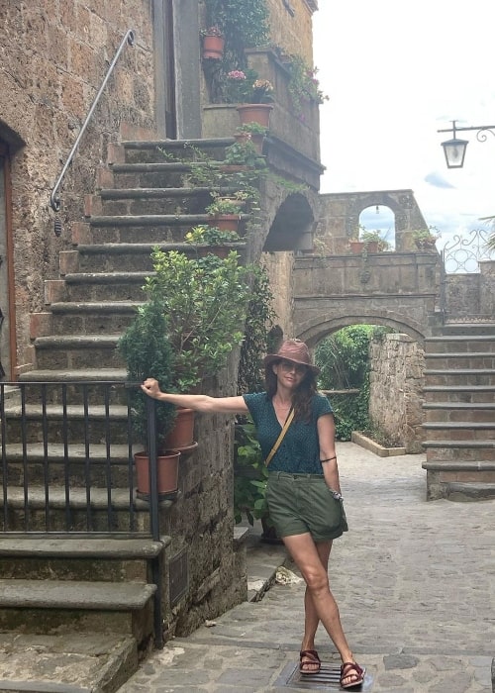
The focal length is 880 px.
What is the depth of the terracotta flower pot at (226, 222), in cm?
684.0
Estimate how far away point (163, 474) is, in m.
4.582
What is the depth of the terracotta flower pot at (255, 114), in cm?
821.9
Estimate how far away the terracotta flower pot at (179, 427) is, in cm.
484.8
